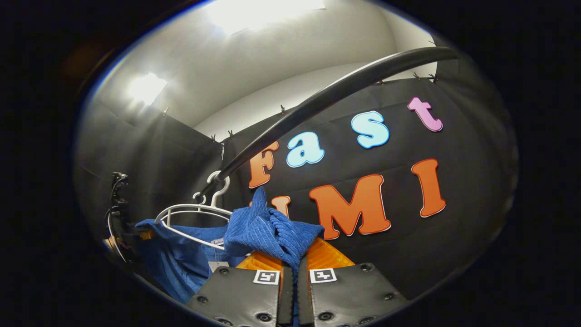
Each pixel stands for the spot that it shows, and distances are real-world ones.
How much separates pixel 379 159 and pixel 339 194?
30.2 cm

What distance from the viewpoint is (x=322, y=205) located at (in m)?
0.723

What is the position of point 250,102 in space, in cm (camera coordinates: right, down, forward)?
(-58.5, -103.6, 180.9)

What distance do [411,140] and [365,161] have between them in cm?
33.5

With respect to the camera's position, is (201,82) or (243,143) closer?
(243,143)

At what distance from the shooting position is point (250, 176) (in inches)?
41.05

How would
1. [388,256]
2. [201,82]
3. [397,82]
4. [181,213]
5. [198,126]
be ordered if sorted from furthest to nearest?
1. [198,126]
2. [201,82]
3. [397,82]
4. [181,213]
5. [388,256]

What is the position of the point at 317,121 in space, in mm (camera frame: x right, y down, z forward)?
(177, -359, 963)

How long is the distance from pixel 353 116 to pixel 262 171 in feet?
2.482

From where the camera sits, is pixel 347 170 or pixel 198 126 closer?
pixel 347 170

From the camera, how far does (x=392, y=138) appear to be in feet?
2.181

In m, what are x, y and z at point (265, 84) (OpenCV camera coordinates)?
(-0.397, -1.412, 1.833)

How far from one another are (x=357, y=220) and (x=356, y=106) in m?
0.828

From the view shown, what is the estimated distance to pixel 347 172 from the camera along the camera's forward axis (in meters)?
0.723

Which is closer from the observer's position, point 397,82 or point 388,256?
point 388,256

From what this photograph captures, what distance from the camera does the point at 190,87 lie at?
1.441 metres

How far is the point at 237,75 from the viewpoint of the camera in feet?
5.074

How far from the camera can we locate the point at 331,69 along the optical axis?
1.612 metres

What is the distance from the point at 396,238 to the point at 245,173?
1.105m

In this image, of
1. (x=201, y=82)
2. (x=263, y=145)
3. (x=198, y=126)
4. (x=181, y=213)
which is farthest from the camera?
(x=198, y=126)

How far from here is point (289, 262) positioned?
75 millimetres

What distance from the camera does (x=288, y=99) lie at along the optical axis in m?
1.511

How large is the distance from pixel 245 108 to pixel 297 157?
4.601ft
